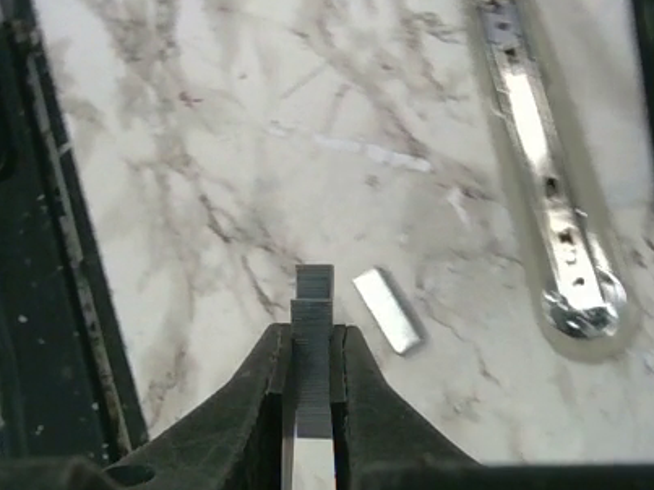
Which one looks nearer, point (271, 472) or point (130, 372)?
point (271, 472)

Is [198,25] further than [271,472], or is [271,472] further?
[198,25]

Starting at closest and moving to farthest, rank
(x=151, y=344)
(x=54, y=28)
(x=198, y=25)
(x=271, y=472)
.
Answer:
(x=271, y=472) → (x=151, y=344) → (x=198, y=25) → (x=54, y=28)

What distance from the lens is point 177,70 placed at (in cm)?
37.4

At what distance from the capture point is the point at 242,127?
0.349 meters

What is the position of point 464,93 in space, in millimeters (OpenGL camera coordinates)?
(60, 66, -305)

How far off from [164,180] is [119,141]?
4.1cm

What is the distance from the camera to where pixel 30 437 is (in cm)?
35.9

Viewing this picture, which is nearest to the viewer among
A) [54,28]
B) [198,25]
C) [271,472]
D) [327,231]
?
[271,472]

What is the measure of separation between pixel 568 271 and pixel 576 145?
0.064 meters

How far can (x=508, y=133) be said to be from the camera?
0.887 ft

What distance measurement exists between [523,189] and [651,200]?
0.158 feet

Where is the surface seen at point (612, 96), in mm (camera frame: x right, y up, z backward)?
(114, 60, -279)

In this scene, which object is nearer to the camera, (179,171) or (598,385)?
(598,385)

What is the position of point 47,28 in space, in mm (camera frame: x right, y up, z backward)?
(-167, 130, -424)

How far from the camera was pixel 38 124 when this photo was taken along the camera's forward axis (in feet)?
1.341

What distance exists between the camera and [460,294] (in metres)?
0.286

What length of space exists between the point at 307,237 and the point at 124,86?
148mm

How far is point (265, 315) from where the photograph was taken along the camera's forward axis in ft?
1.052

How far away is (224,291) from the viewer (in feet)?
1.088

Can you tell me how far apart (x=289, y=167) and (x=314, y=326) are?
198mm

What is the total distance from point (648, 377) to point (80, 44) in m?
0.344

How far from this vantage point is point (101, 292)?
0.366m
